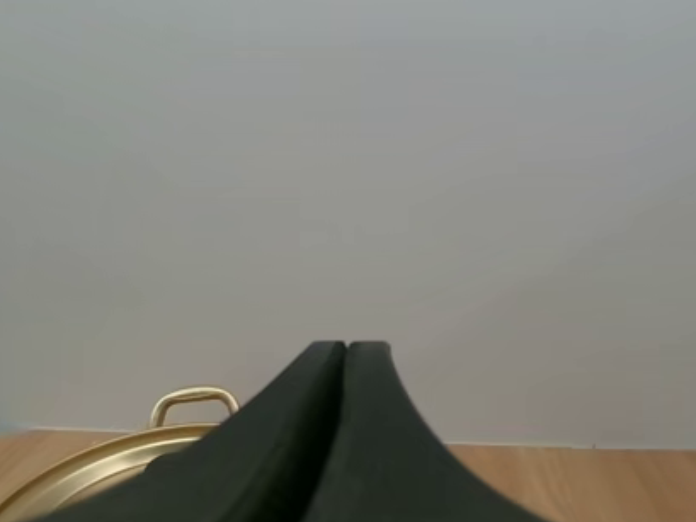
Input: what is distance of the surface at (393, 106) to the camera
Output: 0.445 metres
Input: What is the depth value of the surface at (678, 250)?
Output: 0.452 metres
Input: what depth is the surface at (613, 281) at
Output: 0.465 metres
